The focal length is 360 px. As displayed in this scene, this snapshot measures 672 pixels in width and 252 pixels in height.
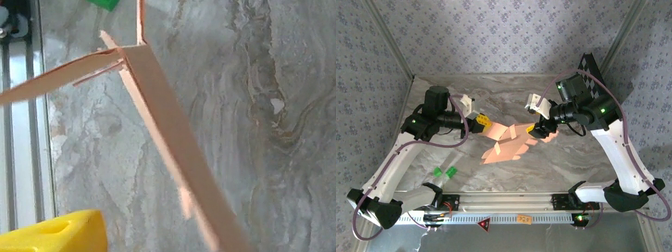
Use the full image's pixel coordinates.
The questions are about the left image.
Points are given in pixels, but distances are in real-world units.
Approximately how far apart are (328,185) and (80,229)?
419mm

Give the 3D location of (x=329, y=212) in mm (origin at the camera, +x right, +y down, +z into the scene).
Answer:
(198, 107, 431)

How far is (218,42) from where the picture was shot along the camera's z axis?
1.633ft

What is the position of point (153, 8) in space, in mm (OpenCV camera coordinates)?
(-20, -169, 515)

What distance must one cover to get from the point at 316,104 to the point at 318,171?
3.47 inches

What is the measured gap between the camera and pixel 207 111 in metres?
0.47

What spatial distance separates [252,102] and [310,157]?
0.10m

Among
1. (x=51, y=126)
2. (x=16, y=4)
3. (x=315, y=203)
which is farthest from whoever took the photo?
(x=16, y=4)

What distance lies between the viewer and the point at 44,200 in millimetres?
453

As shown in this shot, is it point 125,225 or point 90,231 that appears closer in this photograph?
point 90,231

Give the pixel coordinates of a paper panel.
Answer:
[168, 134]

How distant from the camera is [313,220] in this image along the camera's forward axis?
1.411ft

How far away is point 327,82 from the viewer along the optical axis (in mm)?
474

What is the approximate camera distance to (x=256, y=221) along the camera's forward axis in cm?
43.3

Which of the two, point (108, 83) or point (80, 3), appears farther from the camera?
point (80, 3)

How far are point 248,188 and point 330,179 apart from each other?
4.19 inches

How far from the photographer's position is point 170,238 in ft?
1.43

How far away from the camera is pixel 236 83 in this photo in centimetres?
48.0
